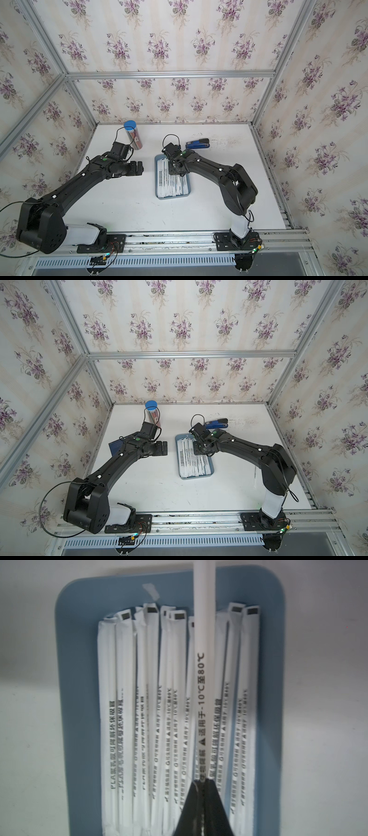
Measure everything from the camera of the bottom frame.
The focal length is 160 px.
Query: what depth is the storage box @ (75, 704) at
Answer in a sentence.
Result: From the lens, the storage box @ (75, 704) is about 174mm away.
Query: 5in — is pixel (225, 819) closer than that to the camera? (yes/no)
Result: Yes.
